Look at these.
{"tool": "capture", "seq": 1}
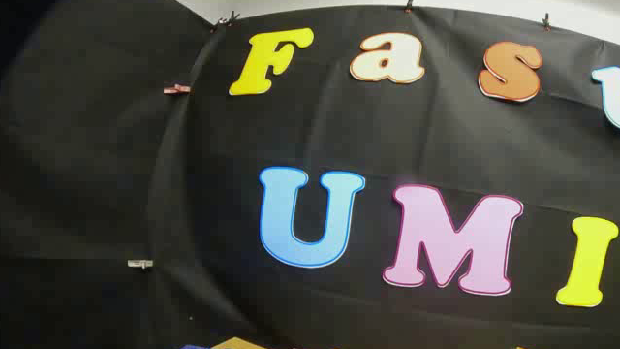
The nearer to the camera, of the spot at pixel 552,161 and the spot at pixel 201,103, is the spot at pixel 552,161.
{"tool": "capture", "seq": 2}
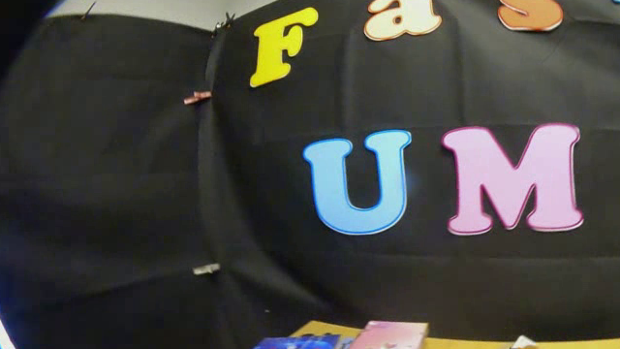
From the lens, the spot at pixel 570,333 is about 51.0 cm away.
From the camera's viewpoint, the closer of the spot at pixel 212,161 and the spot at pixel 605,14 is the spot at pixel 605,14.
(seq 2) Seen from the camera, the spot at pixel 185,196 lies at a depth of 121.9 cm.
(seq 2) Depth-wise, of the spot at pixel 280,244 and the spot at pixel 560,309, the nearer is the spot at pixel 560,309.
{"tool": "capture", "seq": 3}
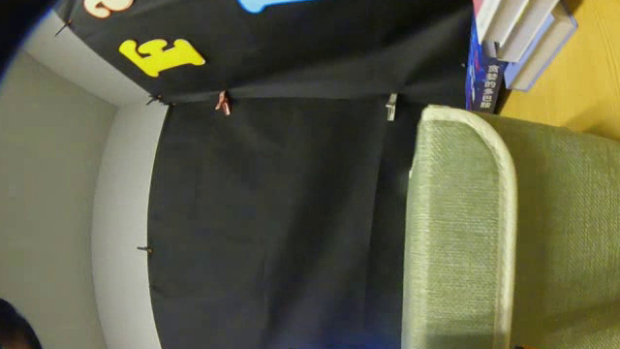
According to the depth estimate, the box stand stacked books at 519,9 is 26.1 cm from the camera.
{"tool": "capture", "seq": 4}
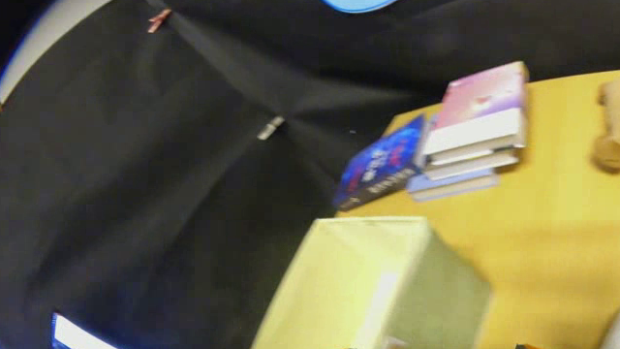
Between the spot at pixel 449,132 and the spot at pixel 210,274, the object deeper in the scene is the spot at pixel 210,274.
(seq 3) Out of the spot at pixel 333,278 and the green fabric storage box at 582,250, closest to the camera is the green fabric storage box at 582,250.
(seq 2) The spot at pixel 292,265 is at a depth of 106.9 cm.
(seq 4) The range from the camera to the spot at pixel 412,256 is 23.9 cm.
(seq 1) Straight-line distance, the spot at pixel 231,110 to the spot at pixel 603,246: 134.3 cm.
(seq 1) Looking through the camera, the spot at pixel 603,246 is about 53.5 cm away.
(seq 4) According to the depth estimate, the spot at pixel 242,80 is 114.5 cm from the camera.
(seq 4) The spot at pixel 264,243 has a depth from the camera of 105.4 cm.
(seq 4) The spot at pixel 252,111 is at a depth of 115.6 cm.
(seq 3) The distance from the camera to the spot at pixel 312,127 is 122.2 cm.
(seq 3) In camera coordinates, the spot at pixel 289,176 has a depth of 120.6 cm.
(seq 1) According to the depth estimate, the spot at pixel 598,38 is 68.3 cm from the camera.
